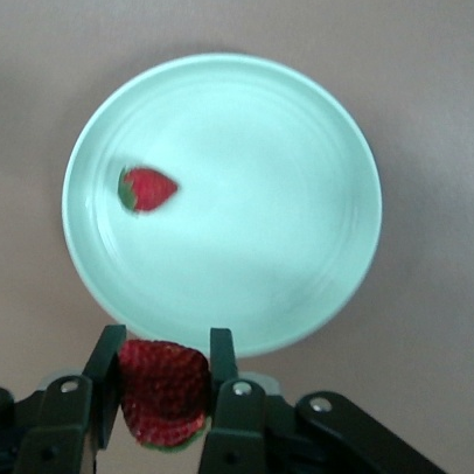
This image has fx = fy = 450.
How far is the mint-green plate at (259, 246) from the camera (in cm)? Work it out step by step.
Physical span ≈ 19.7 cm
Edge pixels: (68, 167), (378, 238)
Apparent span = √((378 − 68)² + (238 − 167)²) = 318 px
Distance from the camera = focal length × physical span ÷ apparent span = 450 × 19.7 ÷ 318 = 27.9 cm
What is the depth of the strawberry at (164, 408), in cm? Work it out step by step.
Physical span ≈ 3.1 cm
Edge pixels: (164, 342), (164, 448)
Apparent span = 448 − 342 = 106 px
Distance from the camera = focal length × physical span ÷ apparent span = 450 × 3.1 ÷ 106 = 13.2 cm
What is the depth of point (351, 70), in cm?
27.7
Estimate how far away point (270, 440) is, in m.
0.106
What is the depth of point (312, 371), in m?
0.342
